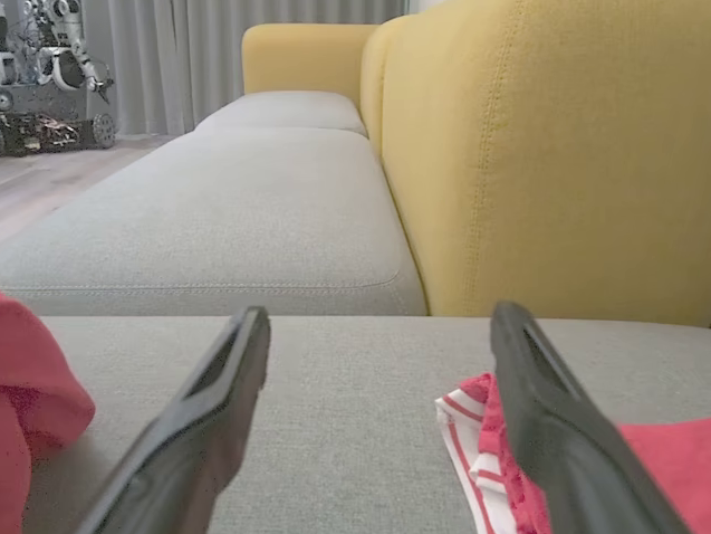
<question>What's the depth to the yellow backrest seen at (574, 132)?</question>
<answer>50.8 centimetres</answer>
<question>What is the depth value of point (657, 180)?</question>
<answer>52.3 centimetres</answer>
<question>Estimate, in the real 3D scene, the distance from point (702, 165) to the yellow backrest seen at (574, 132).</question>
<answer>13.5 centimetres</answer>
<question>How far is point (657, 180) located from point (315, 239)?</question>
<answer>38.7 centimetres</answer>
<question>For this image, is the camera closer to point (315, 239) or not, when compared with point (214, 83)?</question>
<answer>Yes</answer>
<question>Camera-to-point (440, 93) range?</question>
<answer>65.8 centimetres</answer>
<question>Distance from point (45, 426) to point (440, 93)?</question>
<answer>54.8 centimetres</answer>
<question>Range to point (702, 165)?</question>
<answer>52.0 centimetres</answer>
